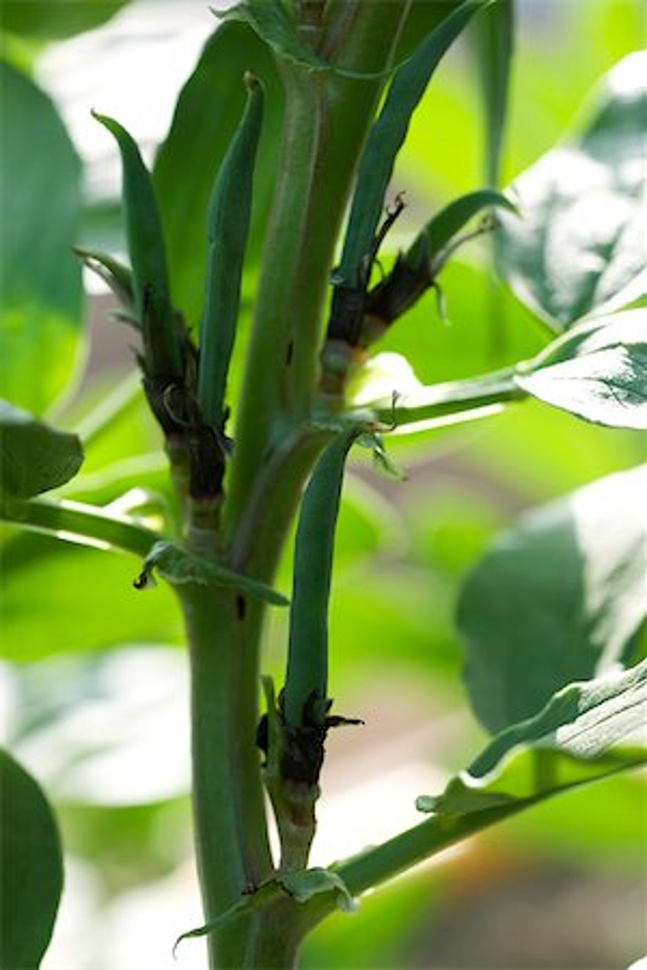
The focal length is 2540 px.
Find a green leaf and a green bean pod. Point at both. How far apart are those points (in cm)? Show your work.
Green leaf: pixel (208, 154), depth ≈ 52.1 cm
Green bean pod: pixel (229, 255), depth ≈ 42.8 cm
Offset across the image ≈ 3.0 cm
Depth offset = 52.1 − 42.8 = 9.3 cm
Total distance = √(offset across the image² + depth offset²) = √(3.0² + 9.3²) = 9.8 cm
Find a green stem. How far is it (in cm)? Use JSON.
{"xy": [415, 846], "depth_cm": 44.3}
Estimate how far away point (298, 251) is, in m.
0.46
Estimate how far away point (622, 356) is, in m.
0.41
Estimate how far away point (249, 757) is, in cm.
46.0
